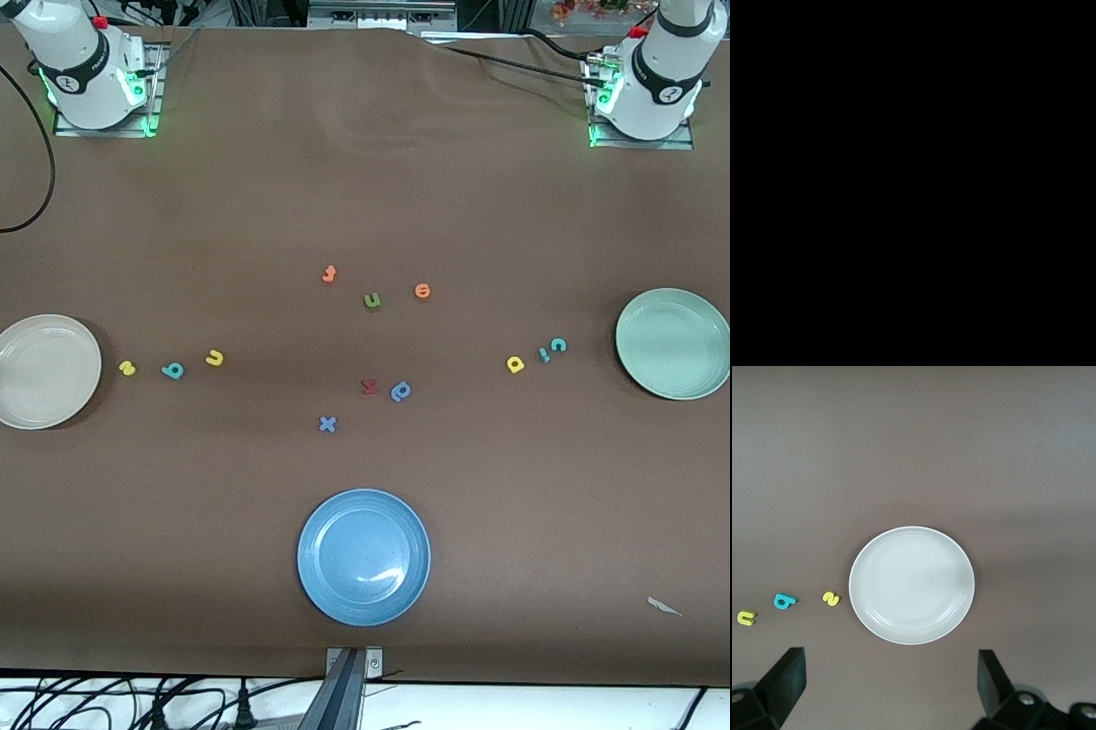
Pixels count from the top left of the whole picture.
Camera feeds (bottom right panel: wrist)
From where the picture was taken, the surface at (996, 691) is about 11.4 centimetres away.
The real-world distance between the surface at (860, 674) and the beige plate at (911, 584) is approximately 19.1 centimetres.
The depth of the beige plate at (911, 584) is 48.3 centimetres.
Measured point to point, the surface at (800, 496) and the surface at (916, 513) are 17.8 centimetres apart.
